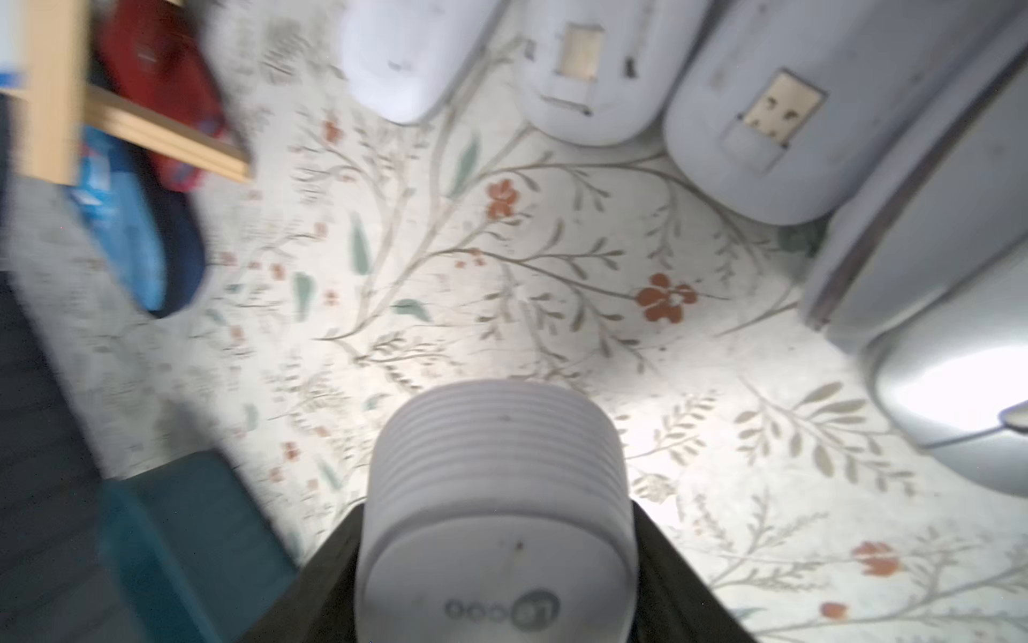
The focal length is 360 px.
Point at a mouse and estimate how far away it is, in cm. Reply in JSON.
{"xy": [496, 528], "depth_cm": 5.9}
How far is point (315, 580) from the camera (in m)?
0.066
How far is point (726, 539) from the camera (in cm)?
14.2
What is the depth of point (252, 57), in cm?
20.9
